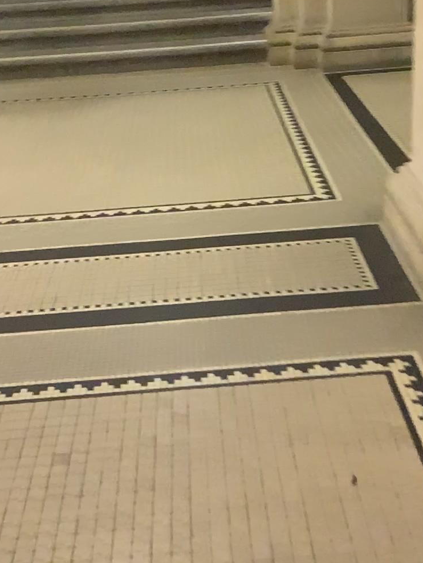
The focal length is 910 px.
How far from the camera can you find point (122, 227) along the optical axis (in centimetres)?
378

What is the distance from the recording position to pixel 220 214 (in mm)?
3861

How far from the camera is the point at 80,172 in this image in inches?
177

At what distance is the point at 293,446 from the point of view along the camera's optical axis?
2.38 meters

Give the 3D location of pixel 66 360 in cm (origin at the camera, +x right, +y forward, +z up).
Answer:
(-44, 282, -24)

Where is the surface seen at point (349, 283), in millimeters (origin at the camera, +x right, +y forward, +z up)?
(481, 3203, -6)

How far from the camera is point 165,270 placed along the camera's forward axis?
3385 mm

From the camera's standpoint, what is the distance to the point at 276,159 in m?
4.54

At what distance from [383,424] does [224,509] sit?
1.69ft

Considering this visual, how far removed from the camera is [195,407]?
2.57m

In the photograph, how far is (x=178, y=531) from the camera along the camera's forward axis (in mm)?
2114

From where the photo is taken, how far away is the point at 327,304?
3072mm

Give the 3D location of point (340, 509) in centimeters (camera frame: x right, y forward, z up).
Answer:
(30, 214, -52)
